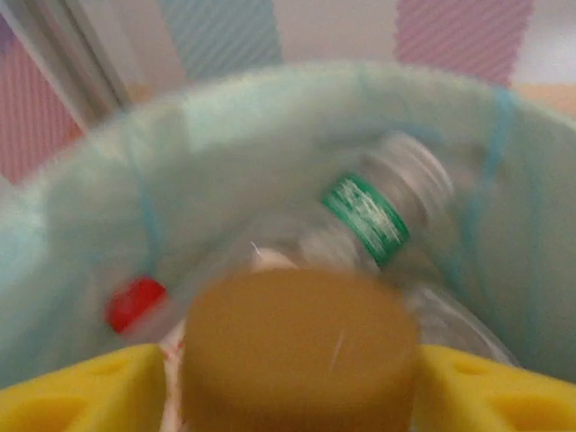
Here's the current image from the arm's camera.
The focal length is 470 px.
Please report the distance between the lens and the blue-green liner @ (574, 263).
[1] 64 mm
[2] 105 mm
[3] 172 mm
3
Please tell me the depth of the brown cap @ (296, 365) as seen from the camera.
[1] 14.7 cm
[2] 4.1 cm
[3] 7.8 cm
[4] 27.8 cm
3
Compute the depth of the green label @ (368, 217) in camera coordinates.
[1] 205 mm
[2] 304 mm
1
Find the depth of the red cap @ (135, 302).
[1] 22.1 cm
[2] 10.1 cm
1
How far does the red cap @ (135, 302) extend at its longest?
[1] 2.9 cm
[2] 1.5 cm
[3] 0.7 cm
1
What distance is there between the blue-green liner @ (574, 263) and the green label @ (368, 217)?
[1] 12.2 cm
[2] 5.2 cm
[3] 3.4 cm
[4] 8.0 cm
4
